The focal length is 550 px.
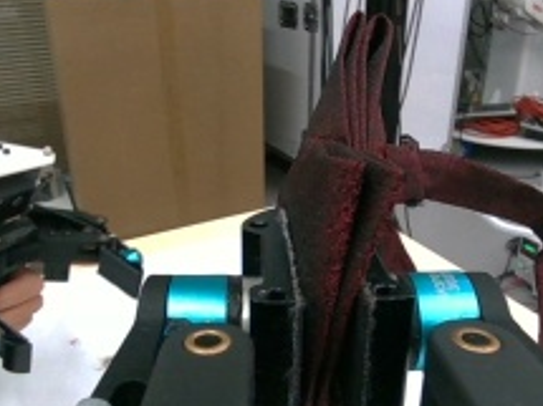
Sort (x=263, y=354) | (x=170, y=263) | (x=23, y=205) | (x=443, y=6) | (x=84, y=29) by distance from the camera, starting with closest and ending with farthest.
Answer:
(x=263, y=354) < (x=23, y=205) < (x=170, y=263) < (x=84, y=29) < (x=443, y=6)

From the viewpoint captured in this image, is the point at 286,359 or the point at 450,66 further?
the point at 450,66

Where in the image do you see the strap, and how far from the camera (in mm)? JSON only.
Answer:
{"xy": [347, 160], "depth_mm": 88}

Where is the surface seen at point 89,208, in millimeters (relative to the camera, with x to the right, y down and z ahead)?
(-686, 21, 2043)

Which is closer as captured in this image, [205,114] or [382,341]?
[382,341]

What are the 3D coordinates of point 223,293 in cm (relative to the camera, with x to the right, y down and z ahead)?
(-0.8, 1.5, 9.0)

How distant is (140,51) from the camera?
6.272 ft

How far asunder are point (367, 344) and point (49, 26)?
6.368ft

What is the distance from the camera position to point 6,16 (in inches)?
104.34

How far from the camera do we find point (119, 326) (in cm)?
52.4

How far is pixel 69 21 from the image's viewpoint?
1787mm

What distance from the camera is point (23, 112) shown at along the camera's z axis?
2.825 m

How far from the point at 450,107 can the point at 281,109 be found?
84.1cm

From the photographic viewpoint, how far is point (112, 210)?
2.079m

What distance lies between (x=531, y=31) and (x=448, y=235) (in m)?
1.274

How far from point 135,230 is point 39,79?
3.927 ft

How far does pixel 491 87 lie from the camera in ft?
10.330

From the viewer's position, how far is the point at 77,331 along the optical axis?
51.6 centimetres
